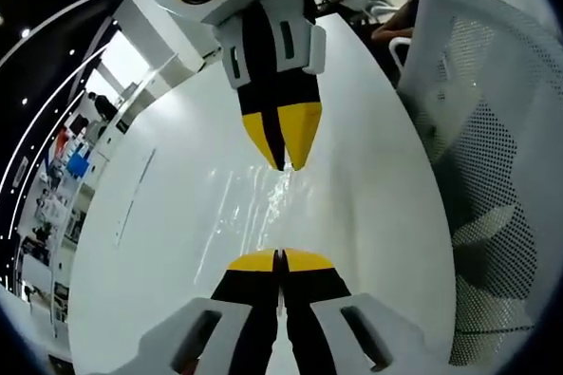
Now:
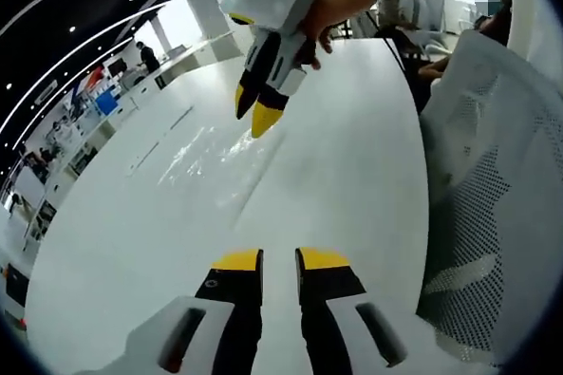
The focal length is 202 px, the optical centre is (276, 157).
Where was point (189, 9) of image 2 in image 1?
[130, 45]
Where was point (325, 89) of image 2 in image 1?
hidden
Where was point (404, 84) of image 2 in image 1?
[366, 53]
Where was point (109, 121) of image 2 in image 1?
[86, 182]
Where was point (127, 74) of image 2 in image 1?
[90, 128]
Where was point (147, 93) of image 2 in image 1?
[113, 142]
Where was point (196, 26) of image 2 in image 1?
[141, 59]
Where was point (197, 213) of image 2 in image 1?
[194, 273]
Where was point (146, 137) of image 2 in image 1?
[121, 195]
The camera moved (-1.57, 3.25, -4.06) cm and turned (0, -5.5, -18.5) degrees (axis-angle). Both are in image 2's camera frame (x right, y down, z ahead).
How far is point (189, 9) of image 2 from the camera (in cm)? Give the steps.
Match in image 1: (130, 45)
Lens distortion: too large to triangulate
Depth by eye ~ 367.2 cm
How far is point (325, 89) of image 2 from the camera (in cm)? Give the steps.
Match in image 1: hidden, so can't triangulate
Depth by eye ~ 40.3 cm
